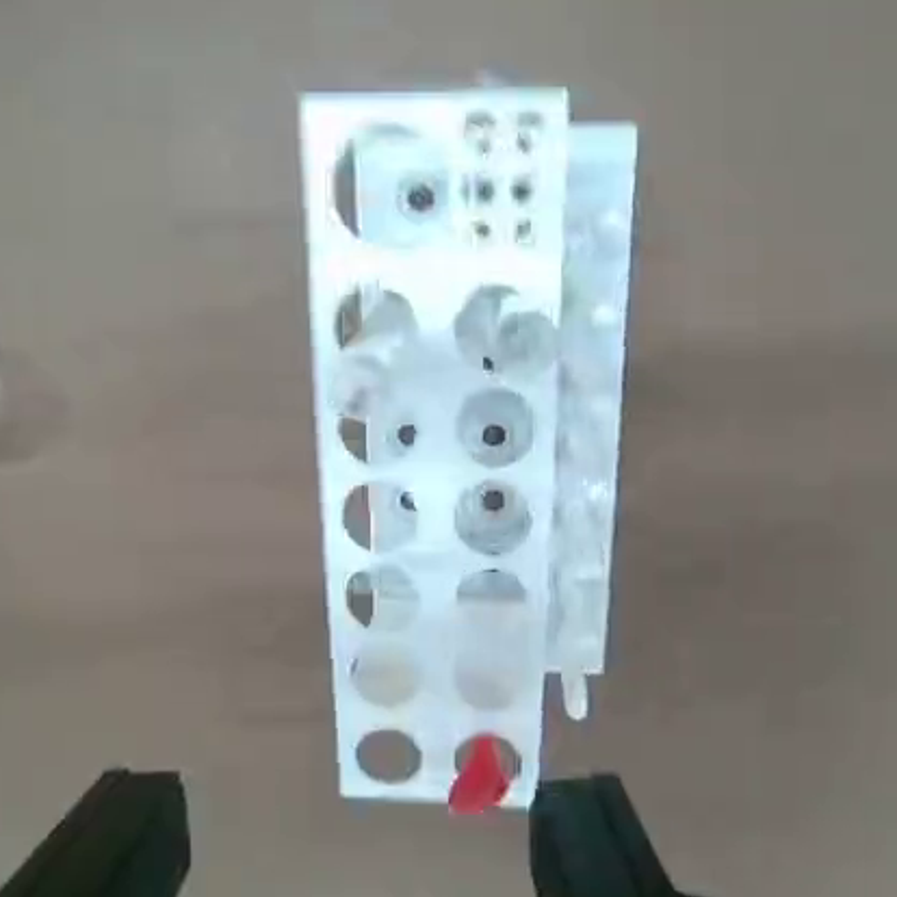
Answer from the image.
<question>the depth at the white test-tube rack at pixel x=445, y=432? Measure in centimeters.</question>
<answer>24.2 centimeters</answer>
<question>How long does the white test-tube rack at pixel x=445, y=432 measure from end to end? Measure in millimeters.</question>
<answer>199 millimeters</answer>
